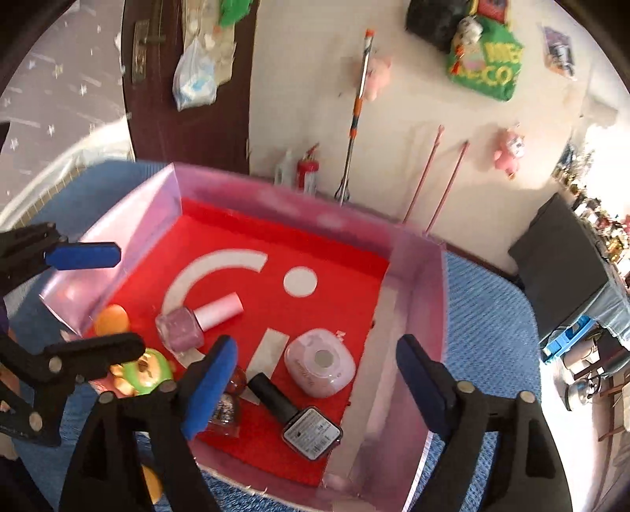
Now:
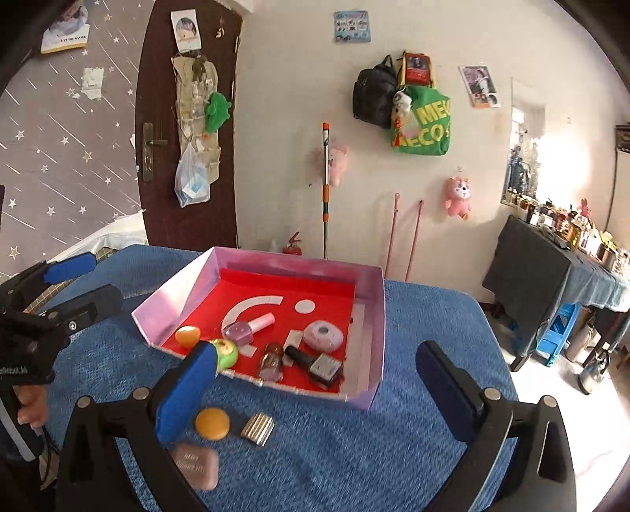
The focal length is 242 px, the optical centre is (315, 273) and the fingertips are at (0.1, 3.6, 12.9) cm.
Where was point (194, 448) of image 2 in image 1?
out of view
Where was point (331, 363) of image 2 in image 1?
[322, 430]
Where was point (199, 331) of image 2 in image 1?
[126, 317]
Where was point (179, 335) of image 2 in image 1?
[100, 323]
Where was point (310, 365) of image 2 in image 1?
[286, 425]
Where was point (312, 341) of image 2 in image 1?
[299, 377]
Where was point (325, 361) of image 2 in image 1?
[312, 424]
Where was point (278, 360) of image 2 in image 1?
[233, 405]
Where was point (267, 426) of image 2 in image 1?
out of view
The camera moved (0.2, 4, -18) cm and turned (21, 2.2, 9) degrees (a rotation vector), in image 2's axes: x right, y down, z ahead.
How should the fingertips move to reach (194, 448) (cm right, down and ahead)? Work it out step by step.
In image 1: out of view, so can't triangulate
Estimated depth: about 16.6 cm
Right of the camera: about -11.7 cm
Down from the camera: about 16.9 cm
From the fingertips = (right, down, depth) - fingertips = (-11.7, 16.9, 16.6) - (0.1, 3.6, 12.9) = (-11.8, 13.3, 3.7) cm
Between the fingers? no
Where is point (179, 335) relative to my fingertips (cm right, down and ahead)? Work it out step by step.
In image 1: (100, 323)
Lens distortion: too large to triangulate
Estimated depth: about 29.4 cm
Right of the camera: about -19.1 cm
Down from the camera: about 8.7 cm
From the fingertips = (right, down, depth) - fingertips = (-19.1, 8.7, 29.4) - (0.1, 3.6, 12.9) = (-19.2, 5.1, 16.5) cm
Between the fingers? no
